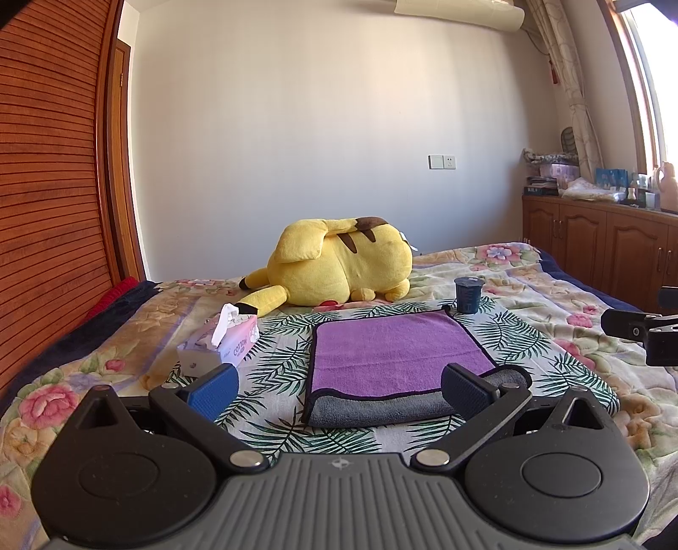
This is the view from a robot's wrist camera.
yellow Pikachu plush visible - yes
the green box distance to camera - not in frame
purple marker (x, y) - purple marker not found
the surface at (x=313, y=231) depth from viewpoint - 78 cm
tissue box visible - yes
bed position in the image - (x=551, y=304)
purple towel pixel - (x=398, y=351)
